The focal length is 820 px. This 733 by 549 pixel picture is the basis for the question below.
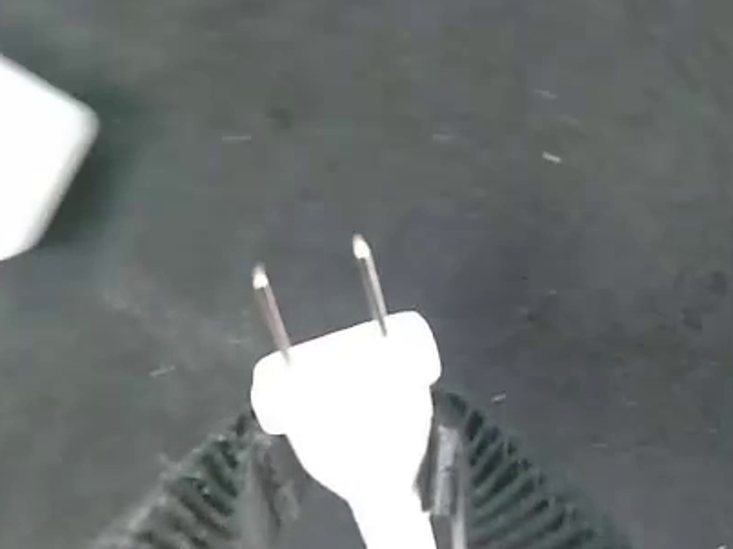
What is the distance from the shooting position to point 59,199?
0.155 m

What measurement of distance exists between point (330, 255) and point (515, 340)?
0.137 feet

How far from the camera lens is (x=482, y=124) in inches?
6.29

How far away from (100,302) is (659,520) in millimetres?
125

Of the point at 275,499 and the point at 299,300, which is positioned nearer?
the point at 275,499

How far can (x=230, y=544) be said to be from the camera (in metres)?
0.097

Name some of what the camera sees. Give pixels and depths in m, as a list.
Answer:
- white two-prong plug (346, 377): 0.113 m

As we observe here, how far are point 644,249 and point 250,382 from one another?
0.084 meters

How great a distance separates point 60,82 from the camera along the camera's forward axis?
152 mm

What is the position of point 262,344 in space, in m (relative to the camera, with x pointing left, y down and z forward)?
(0.020, 0.014, 0.162)

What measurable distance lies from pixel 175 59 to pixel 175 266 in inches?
1.49

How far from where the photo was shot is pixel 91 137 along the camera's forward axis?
154mm

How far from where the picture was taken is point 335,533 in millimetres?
170

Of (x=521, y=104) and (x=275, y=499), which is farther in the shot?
(x=521, y=104)

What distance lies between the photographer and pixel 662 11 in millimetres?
160

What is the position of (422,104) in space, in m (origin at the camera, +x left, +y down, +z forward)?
(-0.011, -0.032, 0.158)

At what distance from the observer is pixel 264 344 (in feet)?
0.533
